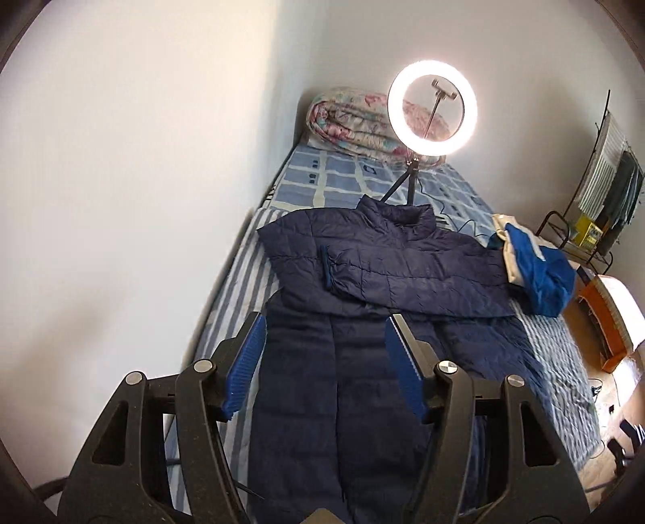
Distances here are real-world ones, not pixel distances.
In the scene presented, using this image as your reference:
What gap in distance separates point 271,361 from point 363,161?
3.353ft

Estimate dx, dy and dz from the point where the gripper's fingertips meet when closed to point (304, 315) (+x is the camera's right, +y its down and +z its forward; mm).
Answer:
(-28, 64, 250)

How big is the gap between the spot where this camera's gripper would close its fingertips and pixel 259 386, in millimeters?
217

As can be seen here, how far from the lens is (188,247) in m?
0.311

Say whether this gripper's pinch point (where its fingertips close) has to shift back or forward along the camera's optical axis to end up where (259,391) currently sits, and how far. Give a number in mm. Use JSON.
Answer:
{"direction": "forward", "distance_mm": 141}

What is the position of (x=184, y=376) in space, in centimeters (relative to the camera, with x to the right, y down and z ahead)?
(-4.6, 4.1, 6.5)

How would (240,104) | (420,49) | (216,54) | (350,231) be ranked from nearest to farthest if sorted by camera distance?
(216,54) → (240,104) → (350,231) → (420,49)

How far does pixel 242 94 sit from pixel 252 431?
52.2 cm

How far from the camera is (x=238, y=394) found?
7.1cm

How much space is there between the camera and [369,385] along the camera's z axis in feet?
1.012

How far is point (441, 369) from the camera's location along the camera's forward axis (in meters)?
0.069

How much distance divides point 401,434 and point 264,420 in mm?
173

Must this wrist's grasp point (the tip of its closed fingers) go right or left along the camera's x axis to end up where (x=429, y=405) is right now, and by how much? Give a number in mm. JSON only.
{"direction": "right", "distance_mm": 32}

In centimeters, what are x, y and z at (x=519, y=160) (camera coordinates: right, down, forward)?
(162.1, -75.9, 145.5)

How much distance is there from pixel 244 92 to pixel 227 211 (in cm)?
23.0

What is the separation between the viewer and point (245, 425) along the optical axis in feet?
0.823

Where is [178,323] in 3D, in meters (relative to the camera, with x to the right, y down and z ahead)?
(-0.203, 0.100, 0.296)

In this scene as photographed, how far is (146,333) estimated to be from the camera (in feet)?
0.711

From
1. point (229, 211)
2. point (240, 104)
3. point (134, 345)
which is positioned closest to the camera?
point (134, 345)

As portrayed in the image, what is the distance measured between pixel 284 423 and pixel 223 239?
13.22 inches

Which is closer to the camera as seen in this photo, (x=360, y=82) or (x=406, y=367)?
(x=406, y=367)

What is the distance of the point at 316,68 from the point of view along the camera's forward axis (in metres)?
1.197

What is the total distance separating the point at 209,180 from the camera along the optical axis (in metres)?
0.339

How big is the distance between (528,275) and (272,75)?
83.3 cm

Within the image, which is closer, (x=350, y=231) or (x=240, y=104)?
(x=240, y=104)

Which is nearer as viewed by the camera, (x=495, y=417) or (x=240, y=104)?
(x=495, y=417)

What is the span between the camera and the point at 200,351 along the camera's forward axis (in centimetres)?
31.1
